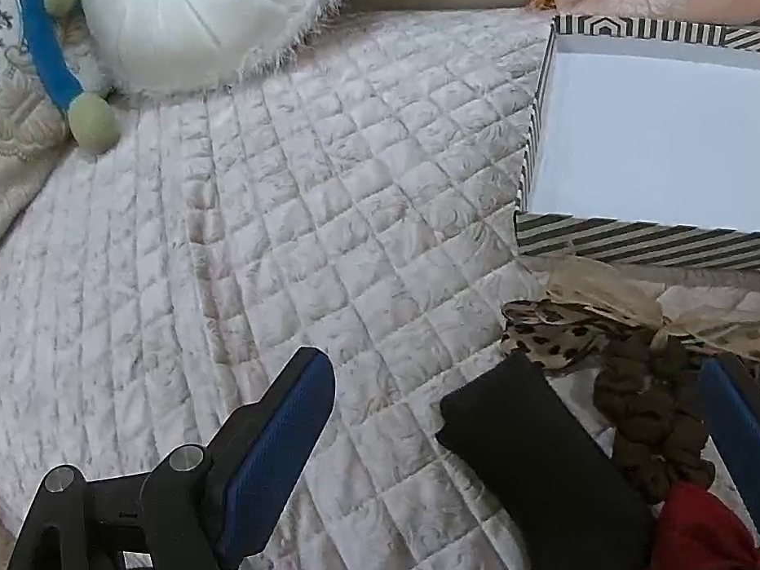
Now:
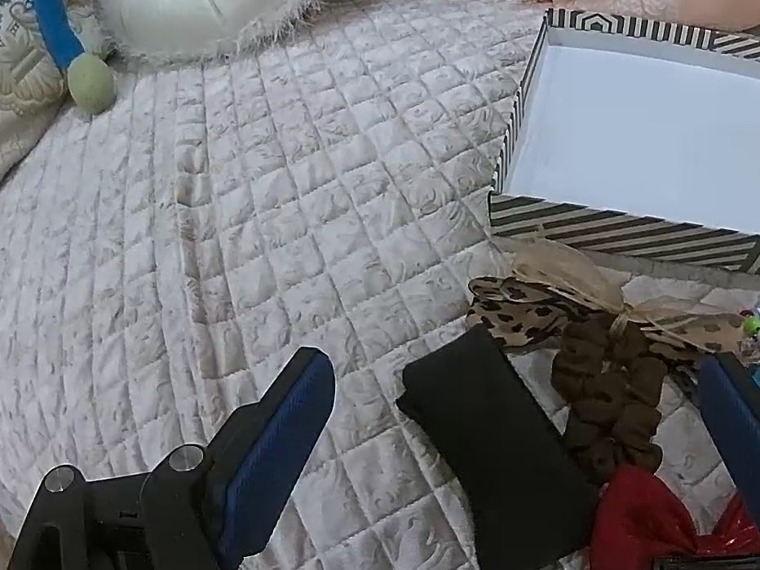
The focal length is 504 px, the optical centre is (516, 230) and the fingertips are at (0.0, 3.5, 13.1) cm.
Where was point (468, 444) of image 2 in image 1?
[513, 473]
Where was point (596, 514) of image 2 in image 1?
[652, 535]
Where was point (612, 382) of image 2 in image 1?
[659, 399]
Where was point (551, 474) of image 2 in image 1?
[602, 497]
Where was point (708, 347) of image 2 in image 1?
[751, 355]
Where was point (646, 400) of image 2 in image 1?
[692, 415]
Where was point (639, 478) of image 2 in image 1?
[694, 495]
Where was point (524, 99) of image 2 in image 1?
[540, 111]
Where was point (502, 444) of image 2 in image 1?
[551, 473]
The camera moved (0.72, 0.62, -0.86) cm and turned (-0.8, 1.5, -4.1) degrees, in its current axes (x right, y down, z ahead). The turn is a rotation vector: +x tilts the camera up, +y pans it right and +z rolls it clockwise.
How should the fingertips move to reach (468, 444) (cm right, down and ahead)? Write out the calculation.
In image 1: (513, 473)
Lens distortion: too large to triangulate
Depth by eye ≈ 18.1 cm
Right of the camera ≈ -1.8 cm
Down from the camera ≈ 8.2 cm
Offset = (right, down, depth) − fingertips = (-1.8, 8.2, 18.1) − (0.0, 3.5, 13.1) = (-1.8, 4.7, 5.0) cm
Between the fingers? no
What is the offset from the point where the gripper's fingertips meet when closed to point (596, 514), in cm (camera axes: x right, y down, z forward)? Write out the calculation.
In image 1: (652, 535)
Lens distortion: too large to triangulate
Depth by eye ≈ 16.1 cm
Right of the camera ≈ 2.9 cm
Down from the camera ≈ 10.3 cm
Offset = (right, down, depth) − fingertips = (2.9, 10.3, 16.1) − (0.0, 3.5, 13.1) = (2.9, 6.8, 3.0) cm
Between the fingers? no
